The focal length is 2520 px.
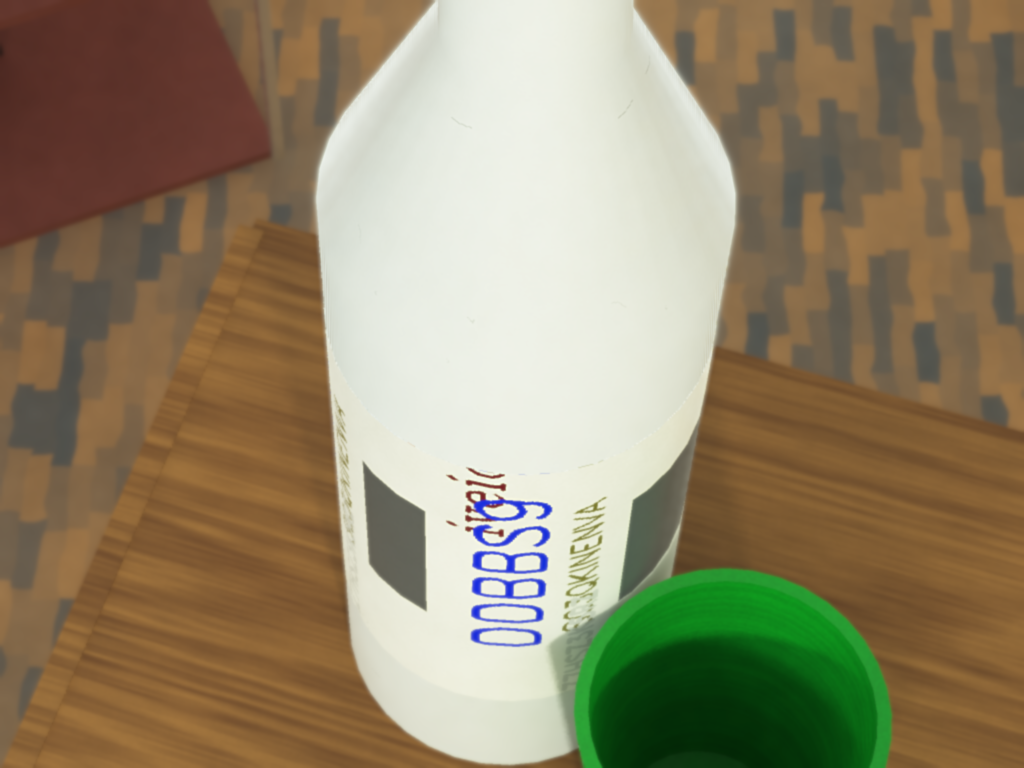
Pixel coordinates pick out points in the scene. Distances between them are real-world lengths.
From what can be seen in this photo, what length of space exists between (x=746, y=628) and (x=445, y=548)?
0.084 meters

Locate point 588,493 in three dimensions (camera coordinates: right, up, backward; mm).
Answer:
(15, -21, -479)

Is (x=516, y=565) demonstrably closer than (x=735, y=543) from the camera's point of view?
Yes

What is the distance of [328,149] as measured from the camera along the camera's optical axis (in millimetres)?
455

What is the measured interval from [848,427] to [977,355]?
1347mm

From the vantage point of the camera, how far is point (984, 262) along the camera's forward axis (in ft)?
6.576

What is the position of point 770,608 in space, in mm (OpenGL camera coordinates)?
(56, -48, -542)

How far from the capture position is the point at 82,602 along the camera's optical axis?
615mm

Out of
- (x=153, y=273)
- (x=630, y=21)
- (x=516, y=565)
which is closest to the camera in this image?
(x=630, y=21)

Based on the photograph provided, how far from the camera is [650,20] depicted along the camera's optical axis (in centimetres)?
211.5

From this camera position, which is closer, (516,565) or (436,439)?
(436,439)

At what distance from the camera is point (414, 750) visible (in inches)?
23.58

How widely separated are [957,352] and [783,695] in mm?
1431

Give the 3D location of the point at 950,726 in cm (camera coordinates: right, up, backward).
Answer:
(10.5, -8.2, -60.5)

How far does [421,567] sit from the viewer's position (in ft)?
1.686

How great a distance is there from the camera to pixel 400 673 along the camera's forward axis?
1.877 ft

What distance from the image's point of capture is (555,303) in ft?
1.398

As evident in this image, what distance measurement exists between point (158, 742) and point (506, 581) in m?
0.131

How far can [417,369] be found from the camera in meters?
0.443

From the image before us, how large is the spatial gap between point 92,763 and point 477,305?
8.59 inches

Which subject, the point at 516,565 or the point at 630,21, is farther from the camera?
the point at 516,565

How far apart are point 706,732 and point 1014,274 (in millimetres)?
1464

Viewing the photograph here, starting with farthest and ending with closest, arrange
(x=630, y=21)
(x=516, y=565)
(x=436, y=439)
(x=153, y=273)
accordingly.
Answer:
(x=153, y=273) → (x=516, y=565) → (x=436, y=439) → (x=630, y=21)
